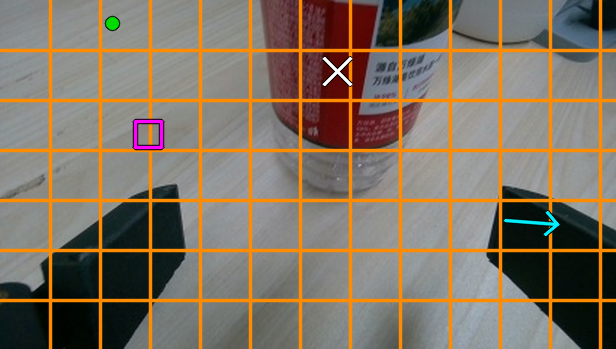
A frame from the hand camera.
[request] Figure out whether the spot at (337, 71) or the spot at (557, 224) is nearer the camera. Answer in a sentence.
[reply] The spot at (557, 224) is closer to the camera.
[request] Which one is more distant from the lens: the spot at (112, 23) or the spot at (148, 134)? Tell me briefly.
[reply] Farther: the spot at (112, 23)
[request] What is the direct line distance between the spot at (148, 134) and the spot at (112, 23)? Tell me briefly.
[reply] Around 4.6 in, point to point.
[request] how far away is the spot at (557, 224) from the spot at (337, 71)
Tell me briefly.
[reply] Roughly 2.5 in.
